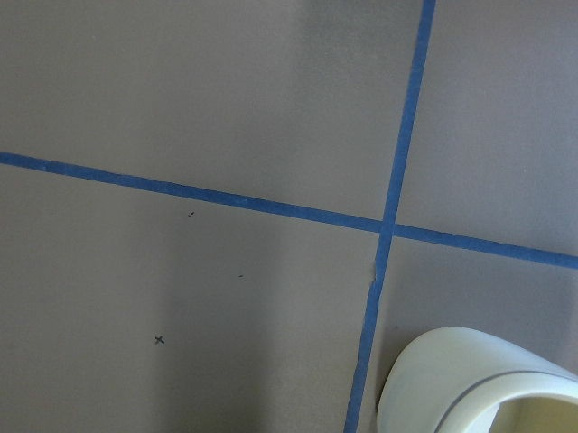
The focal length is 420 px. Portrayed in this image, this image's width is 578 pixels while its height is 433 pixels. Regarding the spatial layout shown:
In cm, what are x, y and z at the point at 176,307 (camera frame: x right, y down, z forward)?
(-9.3, 7.6, 34.4)

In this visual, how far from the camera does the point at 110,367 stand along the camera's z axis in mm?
345

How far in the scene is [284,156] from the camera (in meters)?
0.341

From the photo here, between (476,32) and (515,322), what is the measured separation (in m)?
0.236

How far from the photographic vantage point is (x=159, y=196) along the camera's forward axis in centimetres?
34.4

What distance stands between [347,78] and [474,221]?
0.155m

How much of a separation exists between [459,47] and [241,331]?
29.1 centimetres

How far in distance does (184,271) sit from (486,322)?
0.248 metres

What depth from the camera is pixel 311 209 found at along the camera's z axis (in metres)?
0.340

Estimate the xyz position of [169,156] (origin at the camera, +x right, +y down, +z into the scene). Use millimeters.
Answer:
(-100, -48, 344)

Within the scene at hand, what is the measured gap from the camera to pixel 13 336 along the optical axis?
0.347 m

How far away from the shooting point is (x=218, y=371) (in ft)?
1.123

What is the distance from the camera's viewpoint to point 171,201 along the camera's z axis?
1.128 feet

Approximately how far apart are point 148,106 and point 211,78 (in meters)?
0.057

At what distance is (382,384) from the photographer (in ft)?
1.112

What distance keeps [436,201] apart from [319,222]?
9.6 centimetres

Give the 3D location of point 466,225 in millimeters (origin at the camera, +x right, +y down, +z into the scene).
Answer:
(142, 9, 337)

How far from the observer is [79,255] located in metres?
0.346
